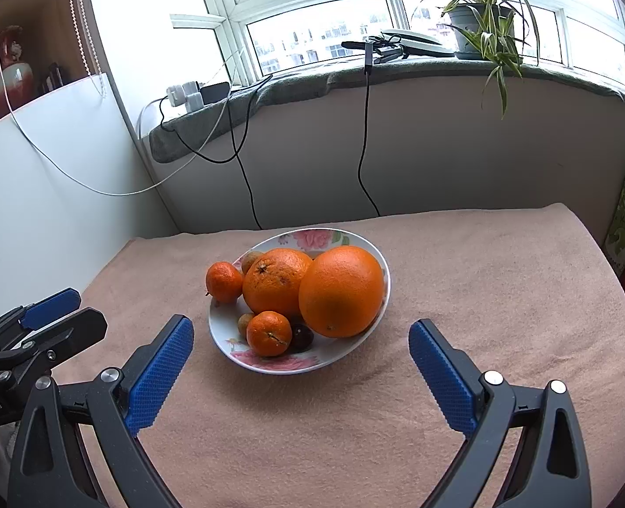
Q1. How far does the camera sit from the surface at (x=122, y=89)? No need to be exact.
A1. ~42 cm

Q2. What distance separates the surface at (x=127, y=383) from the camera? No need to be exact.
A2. ~6 cm

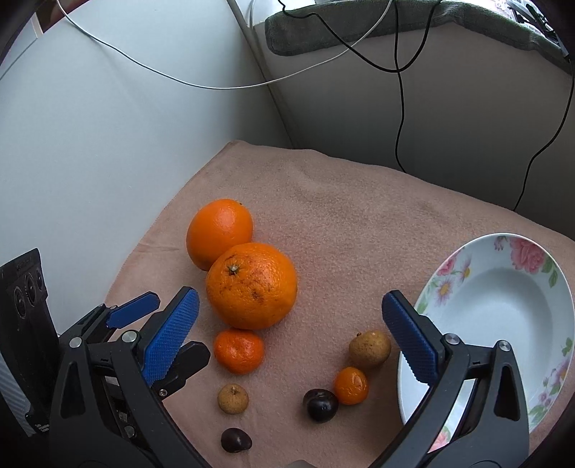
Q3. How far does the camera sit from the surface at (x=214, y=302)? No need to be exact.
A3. ~15 cm

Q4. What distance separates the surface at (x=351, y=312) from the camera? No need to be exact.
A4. ~16 cm

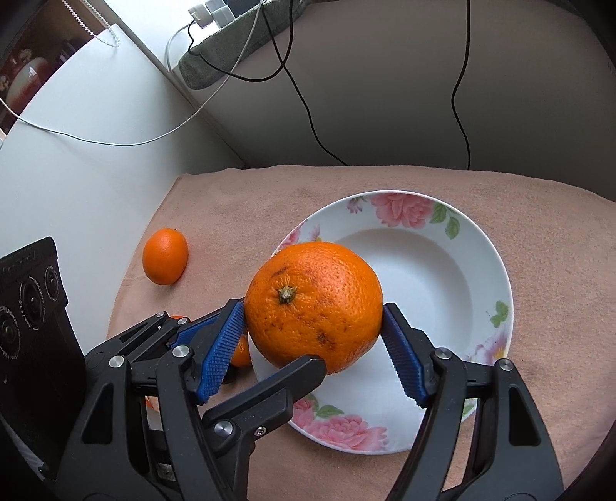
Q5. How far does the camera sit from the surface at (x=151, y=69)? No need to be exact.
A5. ~30 cm

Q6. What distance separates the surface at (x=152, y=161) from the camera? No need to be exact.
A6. ~37 cm

